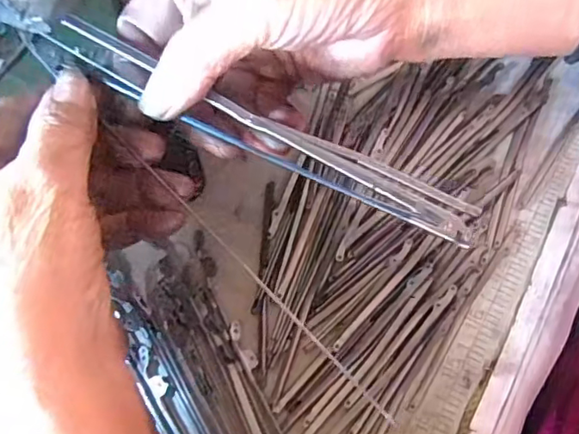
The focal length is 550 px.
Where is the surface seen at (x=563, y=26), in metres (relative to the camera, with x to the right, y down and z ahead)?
(0.120, -0.083, 0.237)

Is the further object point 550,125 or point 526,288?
point 550,125

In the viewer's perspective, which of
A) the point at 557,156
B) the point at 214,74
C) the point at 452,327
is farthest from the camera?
the point at 557,156

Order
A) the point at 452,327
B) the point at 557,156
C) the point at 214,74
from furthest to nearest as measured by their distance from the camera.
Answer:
the point at 557,156, the point at 452,327, the point at 214,74

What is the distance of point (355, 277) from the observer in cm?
24.7

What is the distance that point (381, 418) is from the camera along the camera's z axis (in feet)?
0.74

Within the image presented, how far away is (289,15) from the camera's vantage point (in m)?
0.21

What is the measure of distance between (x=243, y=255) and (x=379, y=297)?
6.9 cm

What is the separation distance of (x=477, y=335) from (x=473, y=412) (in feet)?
0.11

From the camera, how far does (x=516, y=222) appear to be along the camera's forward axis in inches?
9.98

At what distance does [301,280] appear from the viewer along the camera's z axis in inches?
10.00

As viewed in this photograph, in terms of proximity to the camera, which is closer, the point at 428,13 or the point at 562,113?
the point at 428,13

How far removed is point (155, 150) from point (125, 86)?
0.092 feet

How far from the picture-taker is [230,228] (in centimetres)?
27.2

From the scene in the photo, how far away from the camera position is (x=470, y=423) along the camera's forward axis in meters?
0.22

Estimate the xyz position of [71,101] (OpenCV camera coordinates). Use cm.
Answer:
(-7.6, -4.0, 21.8)

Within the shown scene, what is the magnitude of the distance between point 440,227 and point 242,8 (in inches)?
4.15

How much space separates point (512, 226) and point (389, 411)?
0.10m

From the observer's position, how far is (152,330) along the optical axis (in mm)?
255

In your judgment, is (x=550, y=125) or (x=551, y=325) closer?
(x=551, y=325)

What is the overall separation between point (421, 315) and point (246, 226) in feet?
0.31

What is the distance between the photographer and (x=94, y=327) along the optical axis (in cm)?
17.6

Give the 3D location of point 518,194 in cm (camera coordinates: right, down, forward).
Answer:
(11.2, -1.1, 25.9)
